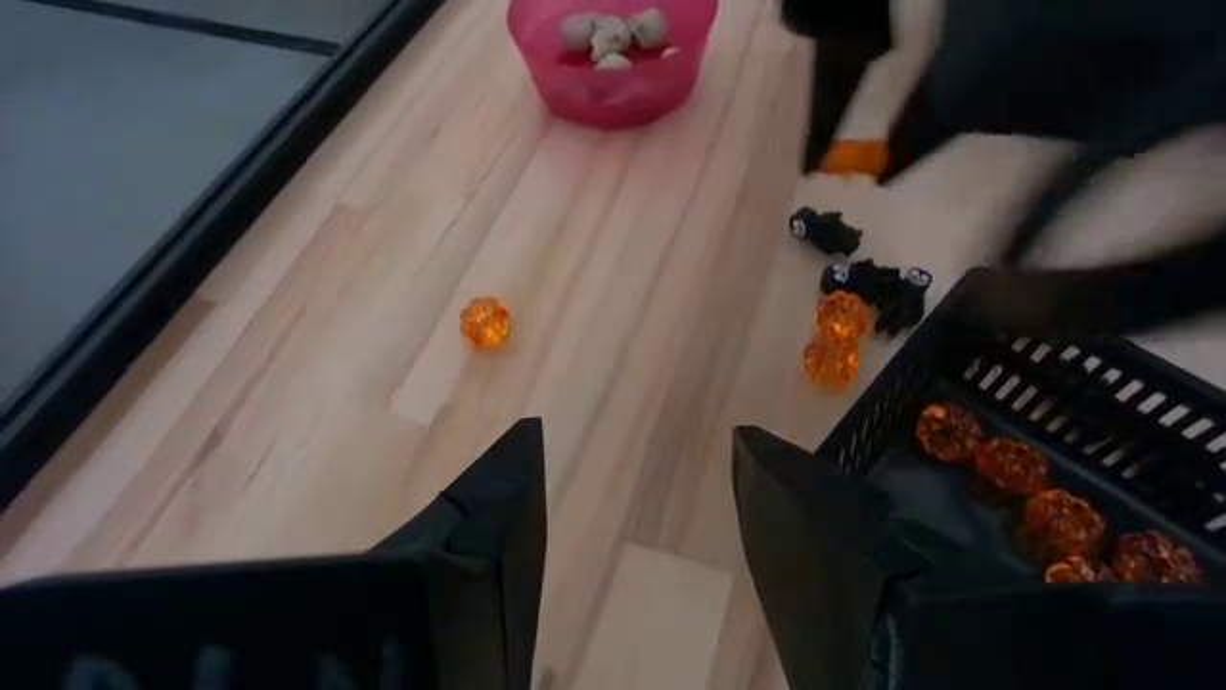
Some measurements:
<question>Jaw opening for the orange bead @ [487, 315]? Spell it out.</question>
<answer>two centimetres</answer>
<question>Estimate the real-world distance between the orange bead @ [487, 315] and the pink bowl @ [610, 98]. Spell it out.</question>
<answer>fifteen centimetres</answer>
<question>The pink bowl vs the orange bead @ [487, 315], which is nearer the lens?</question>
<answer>the orange bead</answer>
